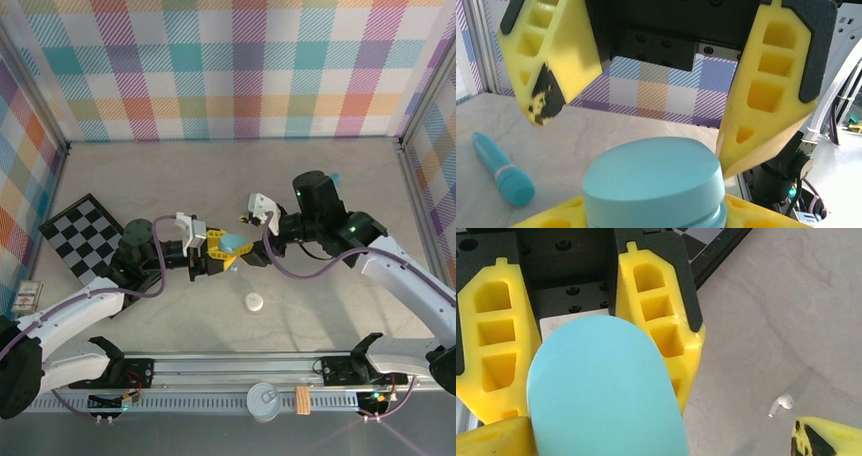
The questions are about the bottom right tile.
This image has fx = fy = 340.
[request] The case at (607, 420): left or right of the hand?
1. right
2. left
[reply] 2
